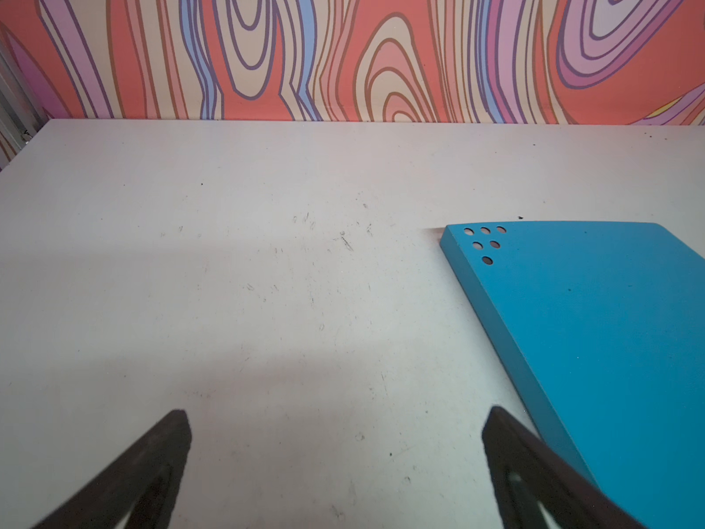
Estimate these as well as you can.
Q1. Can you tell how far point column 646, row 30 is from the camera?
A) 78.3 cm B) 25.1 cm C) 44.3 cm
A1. C)

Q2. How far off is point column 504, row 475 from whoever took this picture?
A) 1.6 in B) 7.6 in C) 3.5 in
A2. C)

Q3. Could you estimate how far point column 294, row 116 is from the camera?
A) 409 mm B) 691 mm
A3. A)

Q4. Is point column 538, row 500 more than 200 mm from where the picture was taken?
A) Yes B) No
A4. B)

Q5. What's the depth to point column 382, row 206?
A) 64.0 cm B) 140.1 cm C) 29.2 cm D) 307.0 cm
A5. C)

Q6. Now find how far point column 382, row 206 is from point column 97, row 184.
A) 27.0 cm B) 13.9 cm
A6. A)

